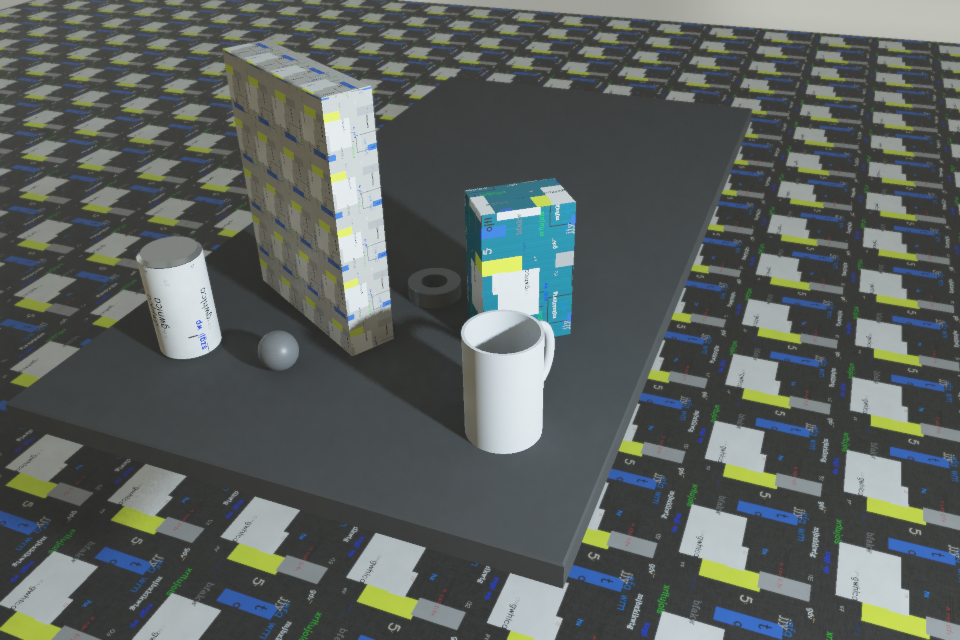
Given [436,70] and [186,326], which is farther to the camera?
[436,70]

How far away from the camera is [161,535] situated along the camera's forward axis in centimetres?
175.2

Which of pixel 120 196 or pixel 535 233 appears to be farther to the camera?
pixel 120 196

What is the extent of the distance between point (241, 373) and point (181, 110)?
3287 millimetres

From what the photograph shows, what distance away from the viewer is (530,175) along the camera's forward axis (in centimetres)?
135.6

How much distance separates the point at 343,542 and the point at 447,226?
79.7cm

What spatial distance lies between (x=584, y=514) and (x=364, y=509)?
7.52 inches

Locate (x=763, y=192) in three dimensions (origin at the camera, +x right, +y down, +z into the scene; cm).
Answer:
(98.6, -44.4, 304.7)

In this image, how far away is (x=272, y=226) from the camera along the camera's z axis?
1.009 m

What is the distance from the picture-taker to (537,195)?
2.986ft

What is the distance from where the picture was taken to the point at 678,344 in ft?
7.476

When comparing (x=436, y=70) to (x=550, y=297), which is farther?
(x=436, y=70)

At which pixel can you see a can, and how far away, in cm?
(179, 297), 91.0 cm

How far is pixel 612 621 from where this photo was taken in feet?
5.110

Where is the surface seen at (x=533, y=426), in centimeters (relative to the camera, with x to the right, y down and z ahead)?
(5.0, 9.9, 81.6)

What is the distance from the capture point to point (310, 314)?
39.81 inches

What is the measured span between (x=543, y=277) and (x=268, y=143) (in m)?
0.326

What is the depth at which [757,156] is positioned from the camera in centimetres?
331.6
